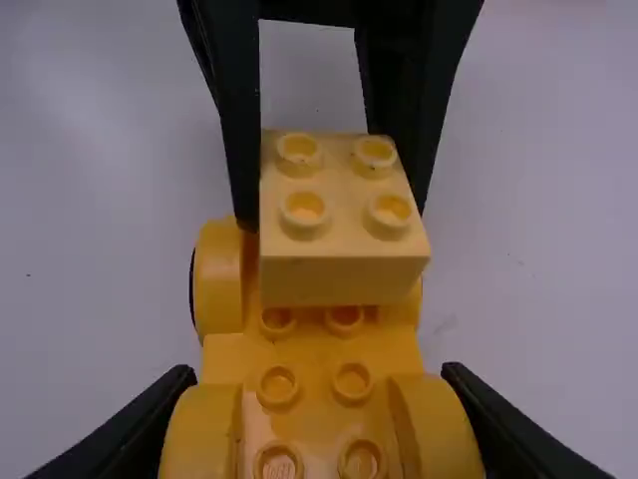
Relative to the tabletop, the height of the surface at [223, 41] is 7.6 cm.
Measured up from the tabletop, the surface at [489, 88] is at 0.0 cm.
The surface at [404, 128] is 5.8 cm above the tabletop.
